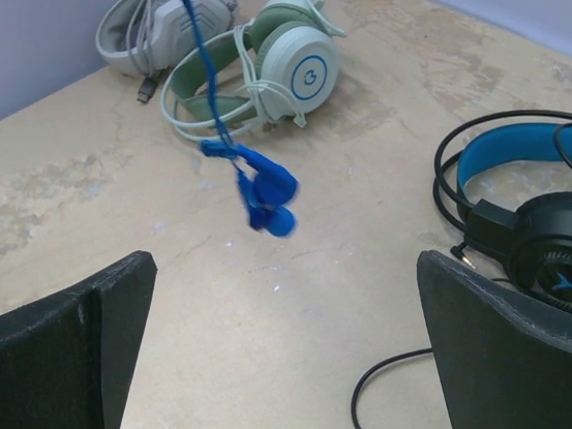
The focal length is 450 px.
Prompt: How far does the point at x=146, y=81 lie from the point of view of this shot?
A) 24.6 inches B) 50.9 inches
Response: A

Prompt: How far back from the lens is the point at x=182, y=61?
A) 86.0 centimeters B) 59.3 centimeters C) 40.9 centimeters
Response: B

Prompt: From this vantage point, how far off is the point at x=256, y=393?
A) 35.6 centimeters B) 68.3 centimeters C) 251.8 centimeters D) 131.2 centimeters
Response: A

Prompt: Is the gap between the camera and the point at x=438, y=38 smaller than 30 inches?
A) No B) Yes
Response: B

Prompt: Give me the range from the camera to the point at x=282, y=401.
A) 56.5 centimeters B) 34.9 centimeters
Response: B

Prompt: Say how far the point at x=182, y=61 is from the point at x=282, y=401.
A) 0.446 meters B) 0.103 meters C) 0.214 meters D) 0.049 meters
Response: A

